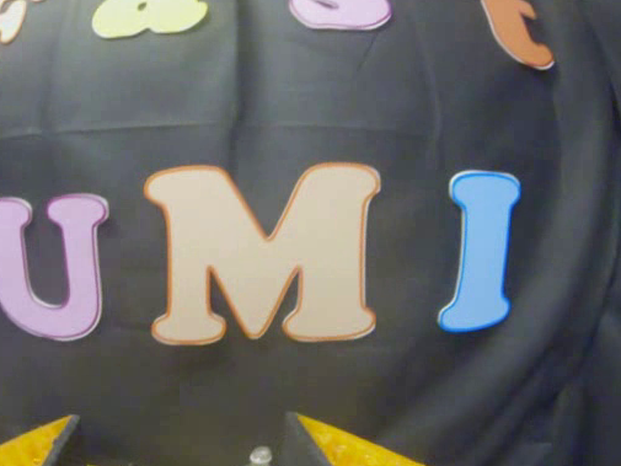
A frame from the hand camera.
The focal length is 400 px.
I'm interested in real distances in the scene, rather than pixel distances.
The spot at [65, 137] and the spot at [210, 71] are 26.3 centimetres apart.
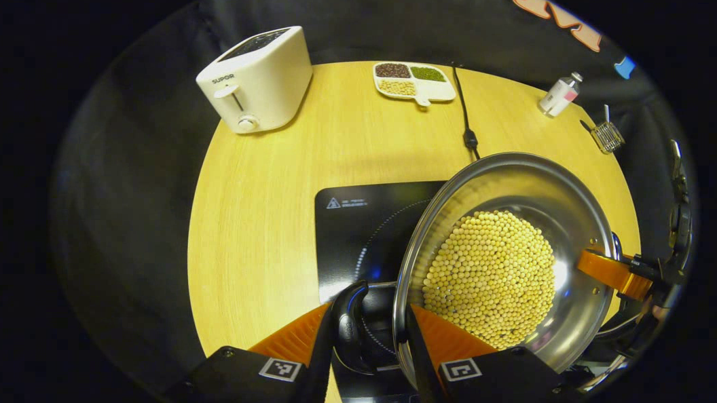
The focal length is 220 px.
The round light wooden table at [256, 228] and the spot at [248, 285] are 9.0 centimetres apart.
